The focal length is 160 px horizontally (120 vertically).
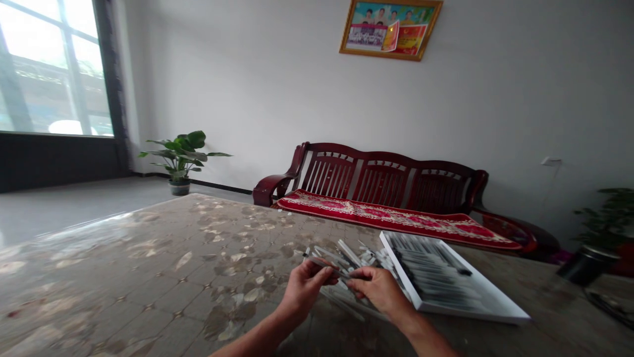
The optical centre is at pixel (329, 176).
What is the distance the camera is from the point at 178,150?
4.590 ft

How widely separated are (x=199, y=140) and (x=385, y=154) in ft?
5.829

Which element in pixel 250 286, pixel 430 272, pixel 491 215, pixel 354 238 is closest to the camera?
pixel 250 286

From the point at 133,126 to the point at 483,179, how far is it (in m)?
3.661

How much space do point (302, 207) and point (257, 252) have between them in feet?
1.931

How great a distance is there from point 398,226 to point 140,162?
120.41 inches

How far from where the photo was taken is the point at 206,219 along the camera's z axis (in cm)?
56.2

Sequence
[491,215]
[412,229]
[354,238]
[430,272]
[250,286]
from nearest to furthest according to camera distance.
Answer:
1. [250,286]
2. [430,272]
3. [354,238]
4. [412,229]
5. [491,215]

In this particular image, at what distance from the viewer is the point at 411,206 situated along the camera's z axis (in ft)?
4.802

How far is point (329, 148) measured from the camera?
1463mm

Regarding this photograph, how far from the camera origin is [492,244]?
3.190 ft

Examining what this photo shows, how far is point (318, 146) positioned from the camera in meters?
1.453

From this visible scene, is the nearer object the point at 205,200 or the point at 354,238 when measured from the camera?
the point at 354,238

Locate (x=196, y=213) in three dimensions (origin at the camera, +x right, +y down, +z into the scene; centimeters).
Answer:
(-50.5, 18.6, 59.1)

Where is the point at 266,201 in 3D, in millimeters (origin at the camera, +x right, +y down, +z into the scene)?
(-395, 208, 989)

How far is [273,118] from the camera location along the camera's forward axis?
1.985 m

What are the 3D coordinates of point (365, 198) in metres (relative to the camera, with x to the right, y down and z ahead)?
(0.340, 0.275, 1.477)

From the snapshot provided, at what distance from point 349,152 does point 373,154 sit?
0.224 meters

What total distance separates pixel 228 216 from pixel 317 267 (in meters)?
0.463

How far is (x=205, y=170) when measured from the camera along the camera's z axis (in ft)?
5.606

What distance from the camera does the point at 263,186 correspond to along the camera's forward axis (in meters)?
0.988

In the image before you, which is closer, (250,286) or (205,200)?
(250,286)

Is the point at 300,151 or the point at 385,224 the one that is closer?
the point at 385,224
